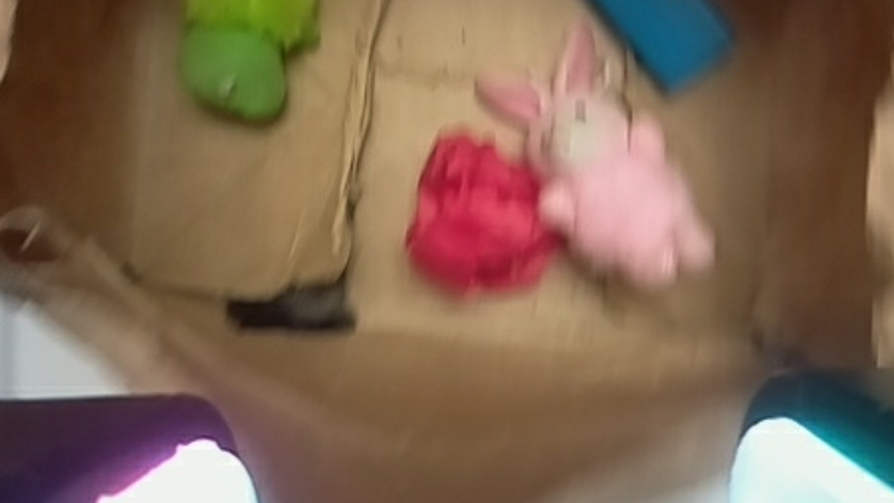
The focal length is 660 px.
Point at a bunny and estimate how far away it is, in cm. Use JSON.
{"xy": [621, 204], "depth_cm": 22.2}
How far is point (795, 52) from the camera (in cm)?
24.1
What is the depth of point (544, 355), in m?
0.242
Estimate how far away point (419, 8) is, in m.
0.258
